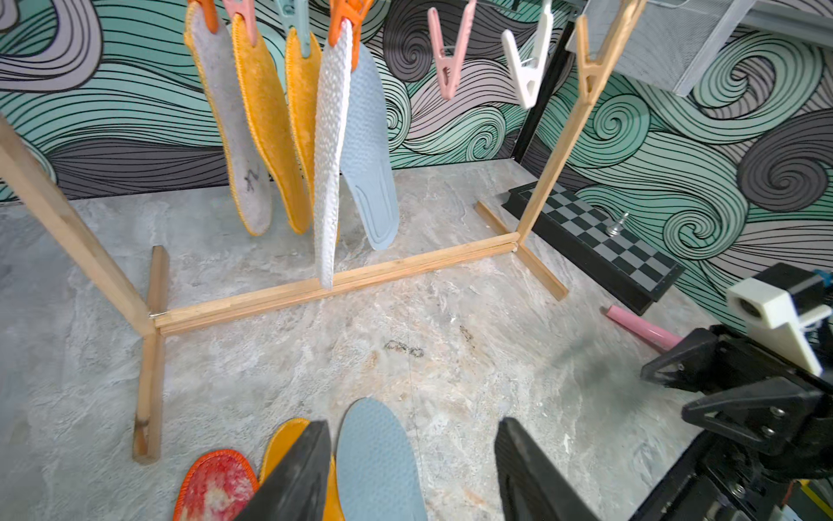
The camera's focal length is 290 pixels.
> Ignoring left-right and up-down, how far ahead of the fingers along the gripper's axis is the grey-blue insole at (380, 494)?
Around 4.0 in.
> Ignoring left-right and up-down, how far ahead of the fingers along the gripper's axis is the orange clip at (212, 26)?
Around 9.1 in.
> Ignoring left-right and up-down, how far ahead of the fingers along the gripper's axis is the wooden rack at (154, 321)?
Around 8.2 in.
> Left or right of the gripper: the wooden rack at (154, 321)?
Left.
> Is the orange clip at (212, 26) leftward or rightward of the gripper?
Left.
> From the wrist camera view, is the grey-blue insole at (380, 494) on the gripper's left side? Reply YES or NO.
YES.
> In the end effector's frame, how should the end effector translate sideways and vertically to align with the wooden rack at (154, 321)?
Left 11.6 in and down 4.6 in.
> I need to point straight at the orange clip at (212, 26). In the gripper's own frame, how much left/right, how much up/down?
Left 6.4 in and up 5.7 in.
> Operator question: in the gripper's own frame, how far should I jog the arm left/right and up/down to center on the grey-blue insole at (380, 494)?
Left 1.2 in and down 9.3 in.
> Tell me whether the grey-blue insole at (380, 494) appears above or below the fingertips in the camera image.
Below.
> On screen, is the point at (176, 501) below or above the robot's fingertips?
Below.
